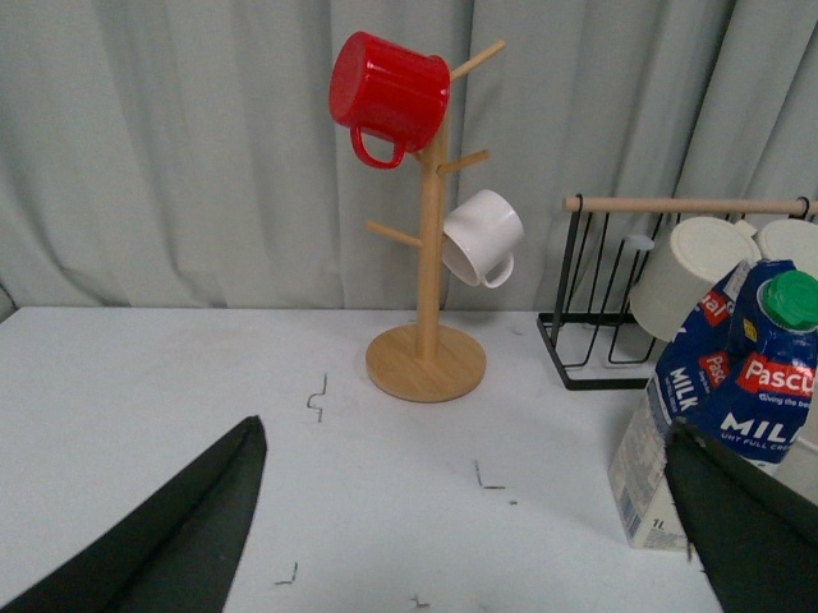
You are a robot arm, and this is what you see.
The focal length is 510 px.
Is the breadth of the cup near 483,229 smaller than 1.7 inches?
No
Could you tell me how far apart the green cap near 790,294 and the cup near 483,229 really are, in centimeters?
Looks like 25.5 centimeters.
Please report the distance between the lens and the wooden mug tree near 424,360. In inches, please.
Roughly 20.7 inches from the viewpoint.
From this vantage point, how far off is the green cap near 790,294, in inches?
It's about 10.1 inches away.
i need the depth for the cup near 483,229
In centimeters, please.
Approximately 46.8 centimeters.
